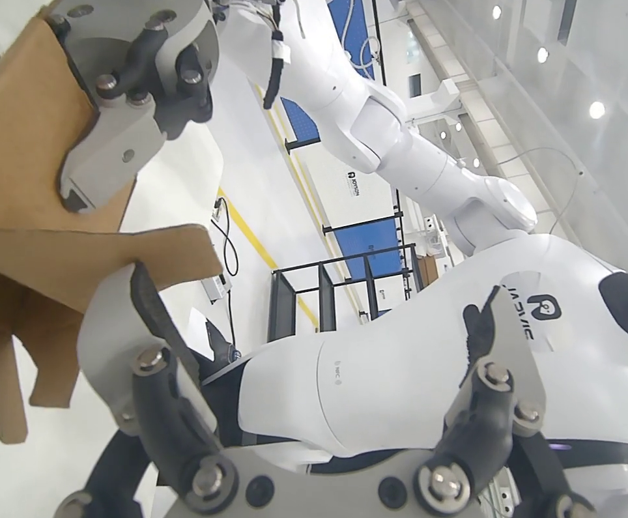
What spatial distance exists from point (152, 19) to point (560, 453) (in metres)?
0.485

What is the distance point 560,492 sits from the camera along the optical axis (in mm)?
62

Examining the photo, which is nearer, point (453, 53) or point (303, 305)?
point (303, 305)

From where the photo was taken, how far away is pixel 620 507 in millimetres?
262

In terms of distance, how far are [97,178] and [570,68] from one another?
5011mm

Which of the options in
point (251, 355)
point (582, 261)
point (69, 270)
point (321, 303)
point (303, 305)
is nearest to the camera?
point (69, 270)

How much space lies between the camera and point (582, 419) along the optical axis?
0.282 meters

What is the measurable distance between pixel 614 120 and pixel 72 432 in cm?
471.9

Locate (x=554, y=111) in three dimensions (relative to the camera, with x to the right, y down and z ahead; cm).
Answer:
(310.6, -191.3, 380.5)

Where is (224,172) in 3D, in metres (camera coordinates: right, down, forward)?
(-0.564, -0.545, 2.010)

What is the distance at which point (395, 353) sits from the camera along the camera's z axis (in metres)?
0.441

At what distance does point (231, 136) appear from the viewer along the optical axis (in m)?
2.213

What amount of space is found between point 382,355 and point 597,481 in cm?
28.0

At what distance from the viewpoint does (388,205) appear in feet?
12.925

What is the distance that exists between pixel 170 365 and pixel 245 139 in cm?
262.1

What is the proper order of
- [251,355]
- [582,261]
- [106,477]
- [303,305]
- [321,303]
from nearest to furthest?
[106,477]
[582,261]
[251,355]
[321,303]
[303,305]

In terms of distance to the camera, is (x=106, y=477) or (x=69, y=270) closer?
(x=106, y=477)

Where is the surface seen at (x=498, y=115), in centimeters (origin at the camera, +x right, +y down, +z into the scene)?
(288.8, -226.9, 474.6)

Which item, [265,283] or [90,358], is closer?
[90,358]

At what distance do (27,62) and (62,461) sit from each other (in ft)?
1.038

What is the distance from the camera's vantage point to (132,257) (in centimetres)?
10.6

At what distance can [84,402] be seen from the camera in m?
0.294

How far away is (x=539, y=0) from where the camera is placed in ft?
11.460
